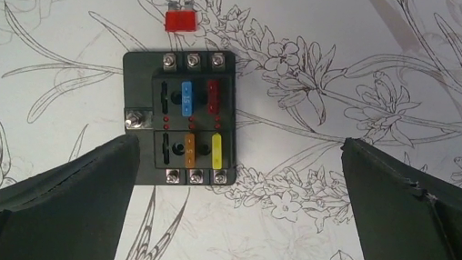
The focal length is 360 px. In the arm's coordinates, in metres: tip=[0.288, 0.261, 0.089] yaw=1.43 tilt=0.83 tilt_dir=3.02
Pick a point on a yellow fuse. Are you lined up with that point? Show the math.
Yellow fuse: at (217, 142)
Where the gripper would land, going straight down: (240, 125)
Gap right in the picture ≈ -0.011 m
Gap up in the picture ≈ -0.007 m
Picture right, in the arm's axes = (cos(yaw), sin(yaw)) = (cos(1.43), sin(1.43)) = (0.140, 0.990)
Picture up, in the arm's axes = (-sin(yaw), cos(yaw)) = (-0.990, 0.140)
Move = gap right × picture right + gap up × picture up = -0.011 × (0.140, 0.990) + (-0.007) × (-0.990, 0.140) = (0.005, -0.012) m
New position = tip + move = (0.288, 0.261) + (0.005, -0.012) = (0.293, 0.249) m
Distance to move = √(0.005² + (-0.012)²) = 0.013 m
Lined up (within 0.02 m)? 0.013 < 0.02, so yes
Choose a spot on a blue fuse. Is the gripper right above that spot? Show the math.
Blue fuse: at (186, 85)
Where the gripper would land, going straight down: (240, 125)
Gap right in the picture ≈ -0.028 m
Gap up in the picture ≈ 0.025 m
Picture right, in the arm's axes = (cos(yaw), sin(yaw)) = (cos(1.43), sin(1.43)) = (0.140, 0.990)
Picture up, in the arm's axes = (-sin(yaw), cos(yaw)) = (-0.990, 0.140)
Move = gap right × picture right + gap up × picture up = -0.028 × (0.140, 0.990) + 0.025 × (-0.990, 0.140) = (-0.029, -0.024) m
New position = tip + move = (0.288, 0.261) + (-0.029, -0.024) = (0.259, 0.237) m
Distance to move = √((-0.029)² + (-0.024)²) = 0.038 m
Lined up (within 0.02 m)? 0.038 ≥ 0.02, so no
